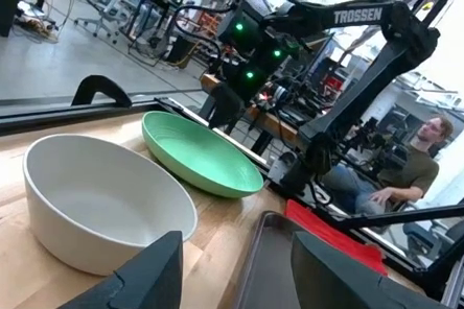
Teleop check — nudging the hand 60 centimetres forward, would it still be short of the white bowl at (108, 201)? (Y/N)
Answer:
N
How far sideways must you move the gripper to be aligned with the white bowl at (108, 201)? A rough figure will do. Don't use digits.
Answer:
left thirteen centimetres
